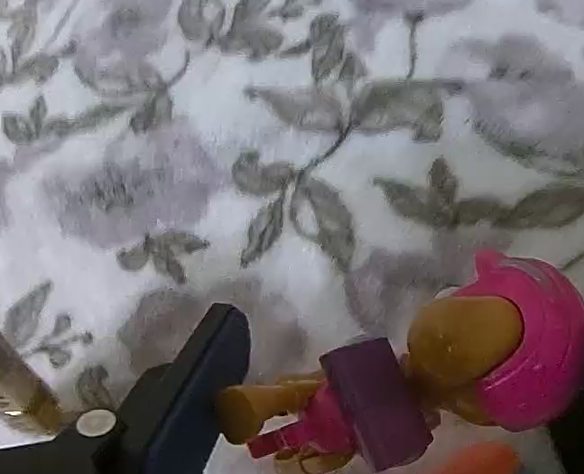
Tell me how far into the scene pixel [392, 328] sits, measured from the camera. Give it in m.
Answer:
0.182m
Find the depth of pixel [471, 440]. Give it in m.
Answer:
0.161m
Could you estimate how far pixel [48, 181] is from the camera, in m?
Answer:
0.225m
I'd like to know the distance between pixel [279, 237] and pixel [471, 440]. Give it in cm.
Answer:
9.8cm
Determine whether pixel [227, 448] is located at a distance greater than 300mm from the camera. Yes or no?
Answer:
No
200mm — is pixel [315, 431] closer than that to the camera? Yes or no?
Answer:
Yes
